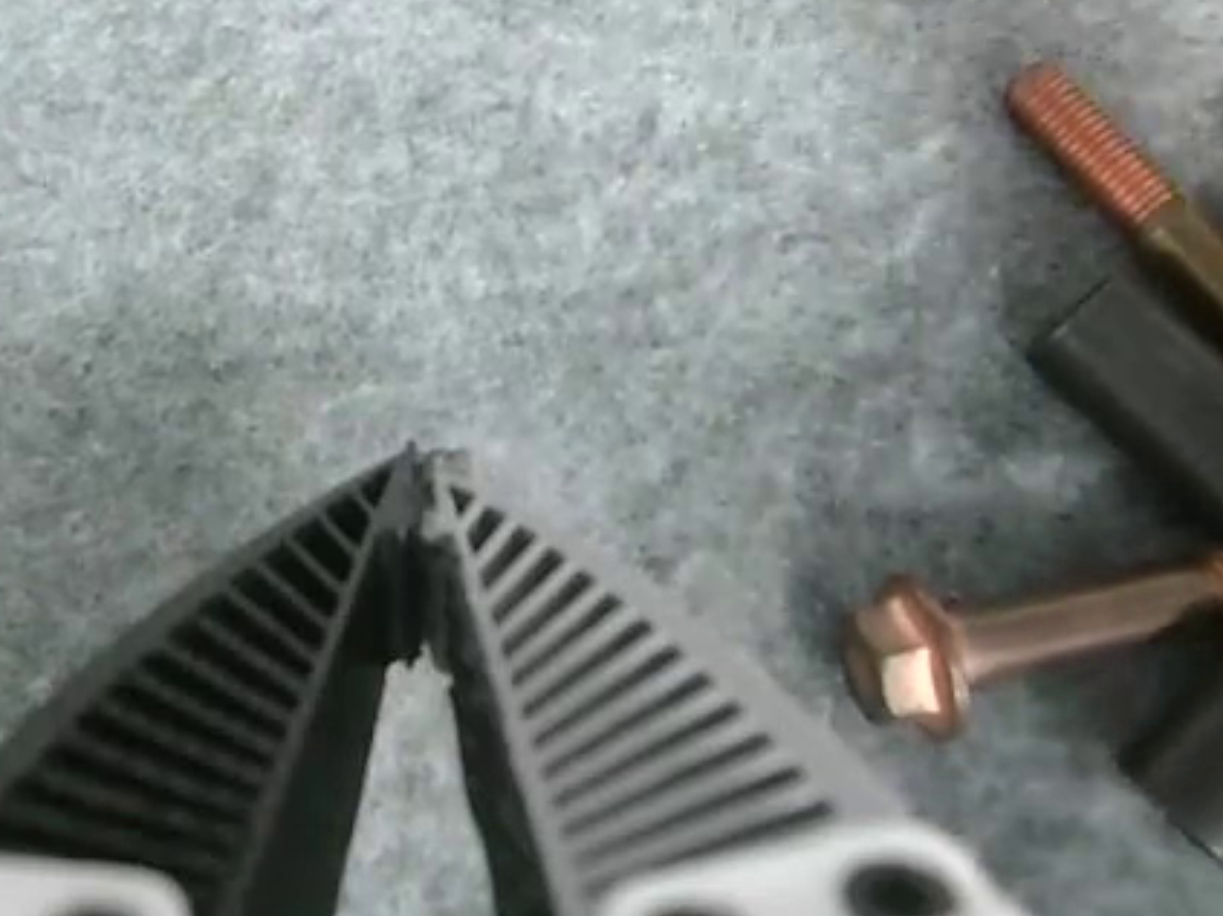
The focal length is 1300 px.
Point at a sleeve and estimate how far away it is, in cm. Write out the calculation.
Position in the image: (1175, 405)
Opposite edges: (1137, 455), (1221, 360)
Span in pixels = √((1221 − 1137)² + (455 − 360)²) = 127 px
True span ≈ 1.6 cm
Distance = focal length × true span / span in pixels = 1300 × 1.6 / 127 = 16.4 cm
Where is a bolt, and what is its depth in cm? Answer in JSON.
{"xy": [1048, 631], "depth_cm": 16.2}
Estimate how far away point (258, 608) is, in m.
0.111
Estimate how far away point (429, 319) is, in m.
0.190
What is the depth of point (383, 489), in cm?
13.2
